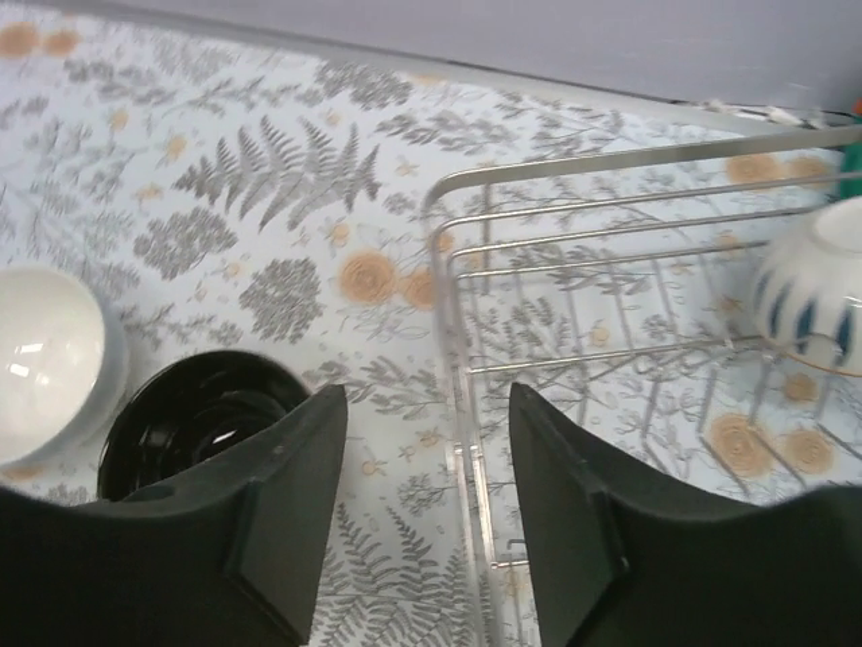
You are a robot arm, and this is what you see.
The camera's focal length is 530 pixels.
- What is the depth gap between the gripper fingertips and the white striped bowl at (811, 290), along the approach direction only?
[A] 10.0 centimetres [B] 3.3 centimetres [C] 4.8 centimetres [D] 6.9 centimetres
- [A]
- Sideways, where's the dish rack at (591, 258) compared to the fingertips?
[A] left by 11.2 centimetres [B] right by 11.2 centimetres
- [B]
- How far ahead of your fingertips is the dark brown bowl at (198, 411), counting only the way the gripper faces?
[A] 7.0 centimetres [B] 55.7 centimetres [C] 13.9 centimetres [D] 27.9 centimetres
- [A]
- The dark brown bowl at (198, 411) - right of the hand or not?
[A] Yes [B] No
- [B]
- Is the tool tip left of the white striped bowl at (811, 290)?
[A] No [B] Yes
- [B]
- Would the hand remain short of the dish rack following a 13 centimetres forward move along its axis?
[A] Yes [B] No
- [A]
